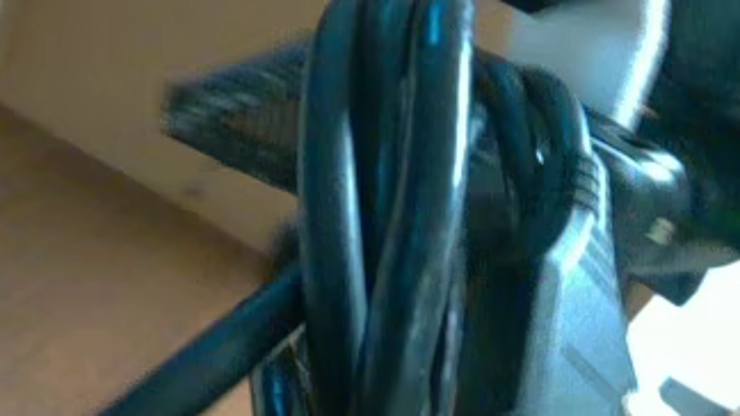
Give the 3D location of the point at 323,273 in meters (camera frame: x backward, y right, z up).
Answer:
(-0.077, -0.005, -0.007)

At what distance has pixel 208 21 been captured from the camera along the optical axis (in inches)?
34.33

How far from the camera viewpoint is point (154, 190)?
3.097 feet

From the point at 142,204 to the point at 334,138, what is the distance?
2.822 ft

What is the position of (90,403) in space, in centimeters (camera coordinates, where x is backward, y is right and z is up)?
(-58.5, -22.7, -15.9)

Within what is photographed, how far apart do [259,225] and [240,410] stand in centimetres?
31.2

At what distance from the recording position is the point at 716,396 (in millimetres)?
2624

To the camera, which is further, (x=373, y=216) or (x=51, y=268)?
(x=51, y=268)

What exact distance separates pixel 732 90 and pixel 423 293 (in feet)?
0.665

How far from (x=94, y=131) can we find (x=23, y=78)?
11.2 centimetres

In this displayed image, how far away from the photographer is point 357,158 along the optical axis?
0.082 meters

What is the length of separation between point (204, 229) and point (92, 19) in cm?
28.6

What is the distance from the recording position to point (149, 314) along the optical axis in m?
0.723

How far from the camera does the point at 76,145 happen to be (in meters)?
0.946

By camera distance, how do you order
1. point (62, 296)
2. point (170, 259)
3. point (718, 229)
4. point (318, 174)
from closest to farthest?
point (318, 174)
point (718, 229)
point (62, 296)
point (170, 259)

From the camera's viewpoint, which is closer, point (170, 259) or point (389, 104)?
point (389, 104)

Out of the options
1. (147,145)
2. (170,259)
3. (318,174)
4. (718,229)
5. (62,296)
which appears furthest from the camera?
(147,145)

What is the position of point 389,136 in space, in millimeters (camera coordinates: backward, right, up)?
(-82, 2, 8)

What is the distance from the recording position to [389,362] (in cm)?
7.1

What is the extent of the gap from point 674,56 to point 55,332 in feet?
1.852

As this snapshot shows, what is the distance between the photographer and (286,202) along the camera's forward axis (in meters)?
0.916

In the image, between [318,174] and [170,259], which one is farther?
[170,259]

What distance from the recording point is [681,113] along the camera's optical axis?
0.247 metres
